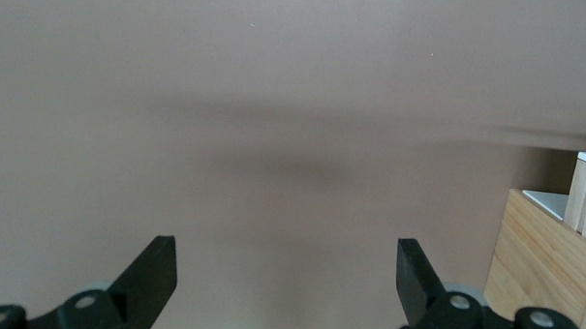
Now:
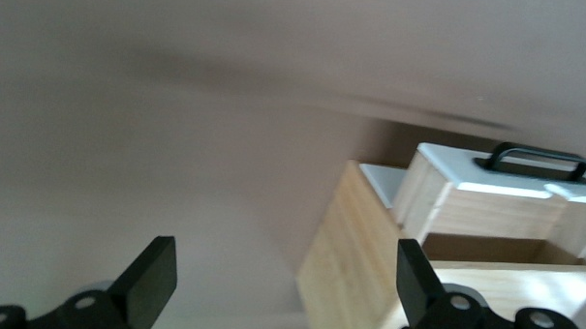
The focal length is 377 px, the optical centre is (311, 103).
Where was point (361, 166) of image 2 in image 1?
[524, 192]
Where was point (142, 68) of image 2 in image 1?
[338, 122]
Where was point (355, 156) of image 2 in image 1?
[515, 185]
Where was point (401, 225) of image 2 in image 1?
[579, 231]
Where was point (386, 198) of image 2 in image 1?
[556, 214]
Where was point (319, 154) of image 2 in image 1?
[480, 184]
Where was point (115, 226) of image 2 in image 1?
[320, 256]
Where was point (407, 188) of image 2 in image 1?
[576, 195]
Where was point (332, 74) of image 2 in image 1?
[481, 111]
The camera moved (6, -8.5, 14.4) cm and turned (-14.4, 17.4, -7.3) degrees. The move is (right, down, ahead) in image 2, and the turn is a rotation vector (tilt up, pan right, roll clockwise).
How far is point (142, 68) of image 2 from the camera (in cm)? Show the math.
Same point in image 1: (338, 122)
Lens distortion: small
With the camera's turn undone = (338, 122) rotated by (14.4, -17.4, 7.3) degrees = (224, 21)
Disparity in x = 224 - 142 = 82 px
Pixels from centre = 224 - 311 = -87 px
Depth = (focal length · move right - pixels from centre · move ahead) / disparity = (377 · 6 - (-87) · 14.4) / 82 = (2262 - (-1252.8)) / 82 = 3514.8 / 82 = 42.9 cm
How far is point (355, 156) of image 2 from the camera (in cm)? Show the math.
Same point in image 1: (515, 185)
Lens distortion: small
With the camera's turn undone = (515, 185) rotated by (14.4, -17.4, 7.3) degrees = (376, 100)
Disparity in y = 100 - 156 = -56 px
Pixels from centre = 100 - 103 = -3 px
Depth = (focal length · move down - pixels from centre · move ahead) / disparity = (377 · (-8.5) - (-3) · 14.4) / (-56) = (-3204.5 - (-43.2)) / (-56) = -3161.3 / (-56) = 56.5 cm
